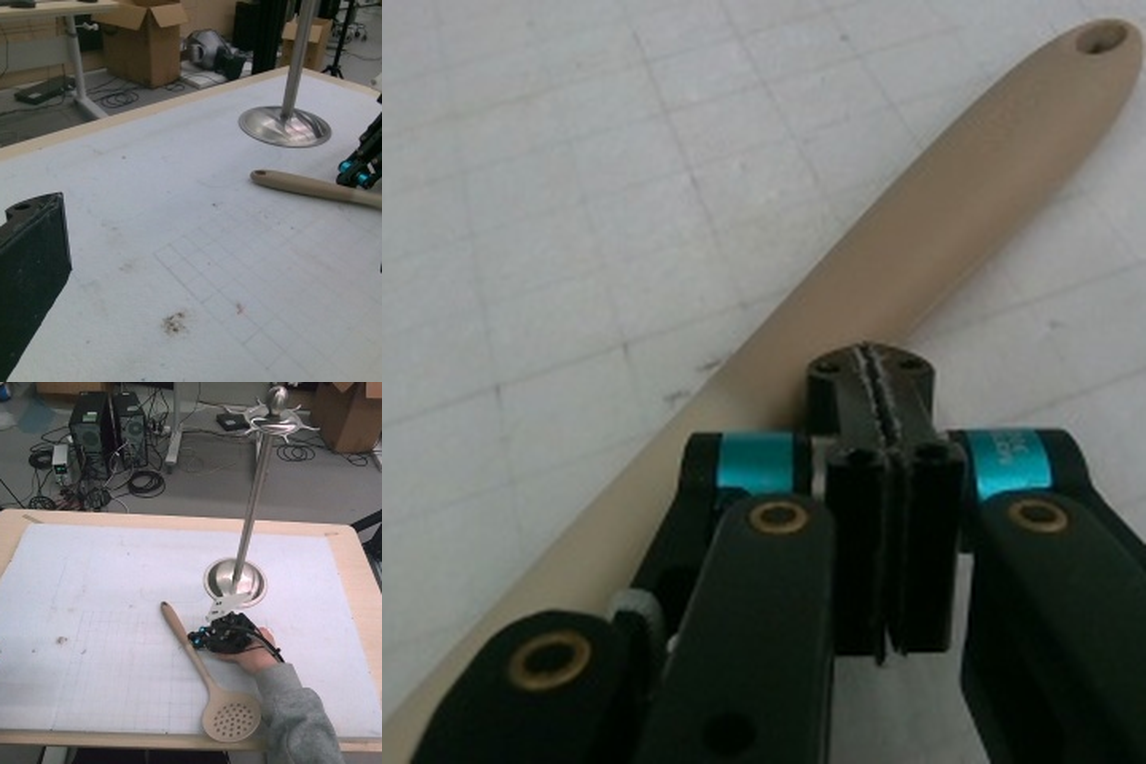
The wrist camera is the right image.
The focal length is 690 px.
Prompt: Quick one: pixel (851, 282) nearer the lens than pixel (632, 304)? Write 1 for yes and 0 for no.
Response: 1

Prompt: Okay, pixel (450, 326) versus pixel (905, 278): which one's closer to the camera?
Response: pixel (905, 278)

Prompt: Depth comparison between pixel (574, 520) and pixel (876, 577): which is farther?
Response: pixel (574, 520)

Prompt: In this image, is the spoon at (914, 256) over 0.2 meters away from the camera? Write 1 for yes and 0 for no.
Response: 0

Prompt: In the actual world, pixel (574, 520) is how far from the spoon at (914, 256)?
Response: 0.066 meters

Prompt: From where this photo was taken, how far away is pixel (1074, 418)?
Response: 0.111 meters

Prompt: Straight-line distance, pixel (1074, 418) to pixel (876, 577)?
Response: 0.057 meters

